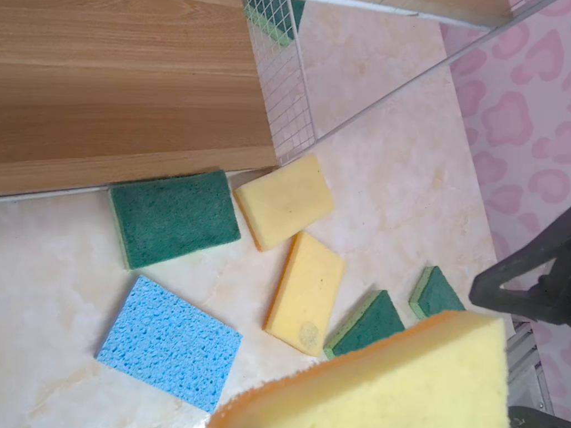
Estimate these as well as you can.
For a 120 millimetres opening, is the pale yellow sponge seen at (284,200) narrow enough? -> yes
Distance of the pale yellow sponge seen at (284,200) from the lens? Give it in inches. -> 16.3 inches
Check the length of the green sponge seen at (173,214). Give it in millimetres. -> 111 millimetres
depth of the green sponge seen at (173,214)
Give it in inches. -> 13.6 inches
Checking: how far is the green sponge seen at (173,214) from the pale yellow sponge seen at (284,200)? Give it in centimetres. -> 12.9 centimetres
